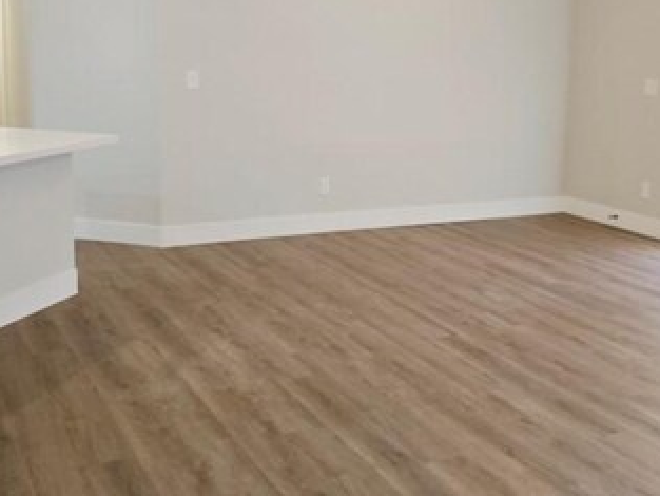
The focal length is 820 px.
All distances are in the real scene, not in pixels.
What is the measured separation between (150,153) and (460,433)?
11.5ft

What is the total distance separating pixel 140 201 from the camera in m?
6.13

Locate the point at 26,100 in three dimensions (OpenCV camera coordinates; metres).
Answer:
(-2.41, -1.20, 6.71)

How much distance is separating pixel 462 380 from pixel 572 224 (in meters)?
3.64

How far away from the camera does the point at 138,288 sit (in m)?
5.19

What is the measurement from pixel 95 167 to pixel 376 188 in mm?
2178

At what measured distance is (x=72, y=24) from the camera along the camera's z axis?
601cm

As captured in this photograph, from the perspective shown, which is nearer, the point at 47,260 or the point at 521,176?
the point at 47,260

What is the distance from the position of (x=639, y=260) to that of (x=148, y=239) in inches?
142

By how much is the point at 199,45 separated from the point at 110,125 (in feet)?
2.87

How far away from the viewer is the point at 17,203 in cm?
450

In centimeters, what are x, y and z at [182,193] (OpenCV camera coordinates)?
(-107, -41, 611)

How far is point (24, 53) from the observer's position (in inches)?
256

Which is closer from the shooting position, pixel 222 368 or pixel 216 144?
pixel 222 368

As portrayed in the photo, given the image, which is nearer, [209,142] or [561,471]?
[561,471]

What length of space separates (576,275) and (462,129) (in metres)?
1.96

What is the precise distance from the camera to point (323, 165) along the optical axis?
651 centimetres

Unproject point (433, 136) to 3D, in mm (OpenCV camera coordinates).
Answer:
(879, -951, 6859)

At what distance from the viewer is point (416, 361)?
159 inches

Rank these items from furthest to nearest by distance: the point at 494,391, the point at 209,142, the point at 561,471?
the point at 209,142, the point at 494,391, the point at 561,471

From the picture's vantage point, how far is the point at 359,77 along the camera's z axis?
6452 millimetres

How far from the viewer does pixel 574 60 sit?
722 cm

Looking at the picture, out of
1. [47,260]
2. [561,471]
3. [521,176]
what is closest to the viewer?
[561,471]
